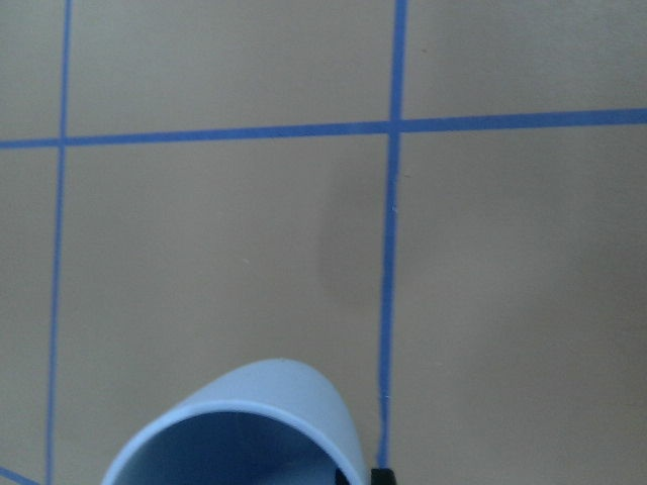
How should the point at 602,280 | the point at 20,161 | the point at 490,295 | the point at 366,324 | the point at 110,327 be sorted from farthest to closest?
the point at 20,161 → the point at 110,327 → the point at 366,324 → the point at 490,295 → the point at 602,280

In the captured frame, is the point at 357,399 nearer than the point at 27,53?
Yes

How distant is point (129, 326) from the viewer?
0.54 metres

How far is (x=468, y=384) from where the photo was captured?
1.179ft

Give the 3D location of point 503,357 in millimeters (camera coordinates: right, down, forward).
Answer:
(134, 87, 347)

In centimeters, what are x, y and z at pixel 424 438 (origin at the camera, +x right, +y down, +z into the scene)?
(8.1, 16.0, 37.7)

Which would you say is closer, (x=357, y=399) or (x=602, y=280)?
(x=602, y=280)

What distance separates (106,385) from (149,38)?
407 millimetres

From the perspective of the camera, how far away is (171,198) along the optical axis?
0.51 metres

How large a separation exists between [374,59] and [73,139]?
0.38m

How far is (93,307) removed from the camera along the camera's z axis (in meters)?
0.57

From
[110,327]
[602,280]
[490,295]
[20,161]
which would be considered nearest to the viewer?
[602,280]

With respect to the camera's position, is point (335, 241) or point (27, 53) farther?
point (27, 53)

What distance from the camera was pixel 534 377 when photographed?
0.34 meters

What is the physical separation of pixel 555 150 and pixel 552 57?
67 millimetres

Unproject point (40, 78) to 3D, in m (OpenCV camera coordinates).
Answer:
(-0.377, -0.217, 0.620)

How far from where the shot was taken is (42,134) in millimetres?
609

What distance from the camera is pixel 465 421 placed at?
1.184 feet

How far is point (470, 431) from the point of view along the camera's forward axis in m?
0.36

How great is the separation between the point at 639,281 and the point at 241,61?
0.39 m

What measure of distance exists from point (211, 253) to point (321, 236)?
5.09 inches

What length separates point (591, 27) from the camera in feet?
1.05

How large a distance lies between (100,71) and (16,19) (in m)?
0.20
